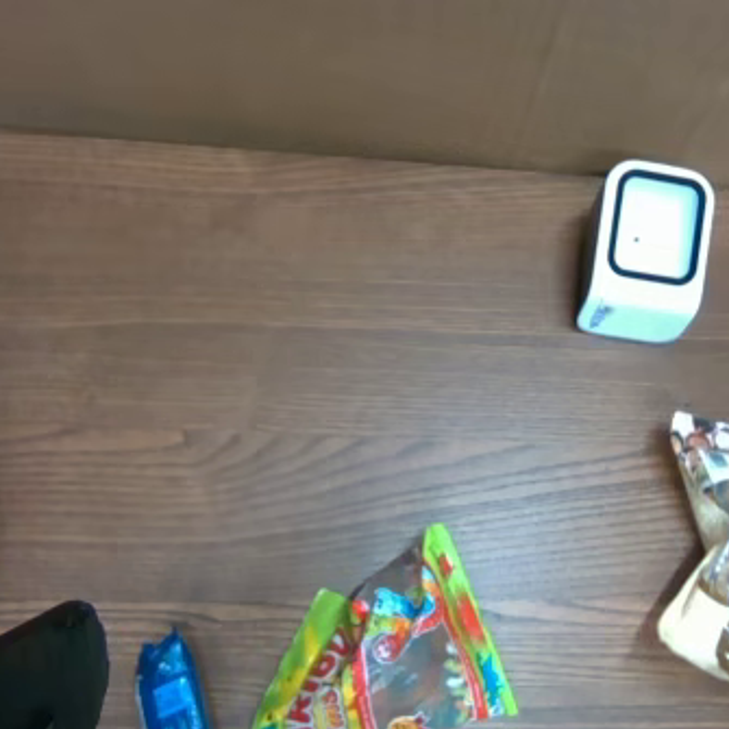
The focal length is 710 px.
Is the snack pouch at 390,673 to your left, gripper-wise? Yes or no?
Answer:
Yes
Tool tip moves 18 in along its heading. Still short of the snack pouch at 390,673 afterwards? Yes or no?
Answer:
No
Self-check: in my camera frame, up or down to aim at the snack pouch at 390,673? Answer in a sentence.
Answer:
From the wrist cam's viewpoint, getting the tool on the snack pouch at 390,673 means going down.
